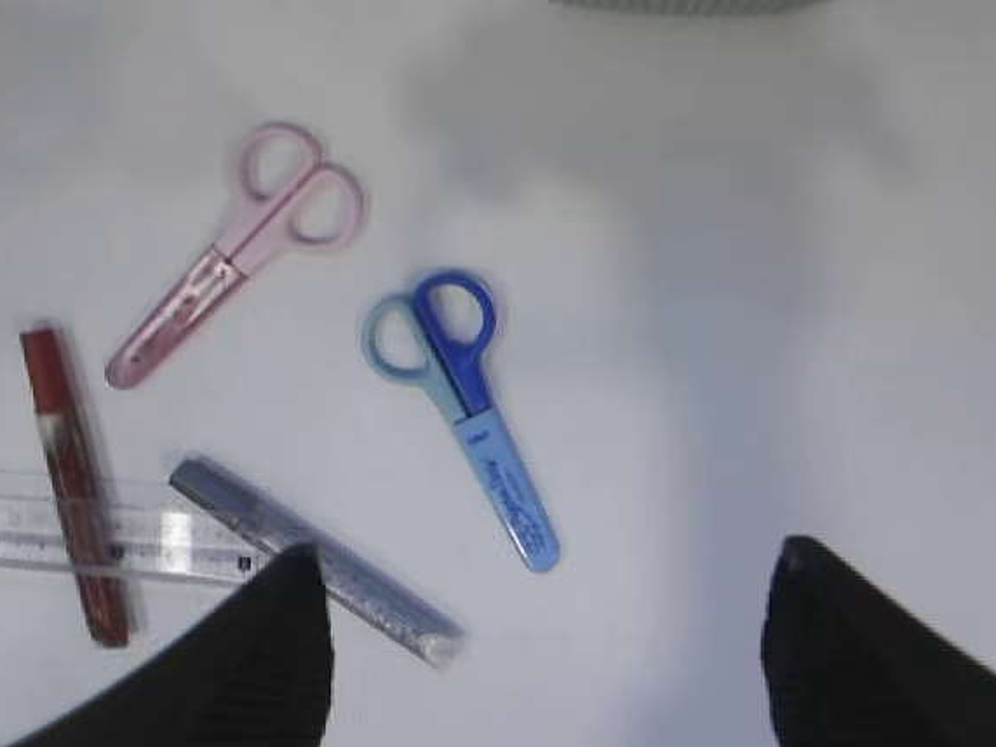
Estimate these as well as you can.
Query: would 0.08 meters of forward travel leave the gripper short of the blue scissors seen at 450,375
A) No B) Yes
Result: B) Yes
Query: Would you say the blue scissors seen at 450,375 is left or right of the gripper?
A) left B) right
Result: A) left
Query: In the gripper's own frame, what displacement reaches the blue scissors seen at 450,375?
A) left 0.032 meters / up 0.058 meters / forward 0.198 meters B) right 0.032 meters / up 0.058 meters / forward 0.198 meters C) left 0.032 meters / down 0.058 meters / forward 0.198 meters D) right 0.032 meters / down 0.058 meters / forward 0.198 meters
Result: C) left 0.032 meters / down 0.058 meters / forward 0.198 meters
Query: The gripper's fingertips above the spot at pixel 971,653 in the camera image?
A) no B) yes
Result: B) yes
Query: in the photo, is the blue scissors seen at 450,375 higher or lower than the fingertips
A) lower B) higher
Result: B) higher
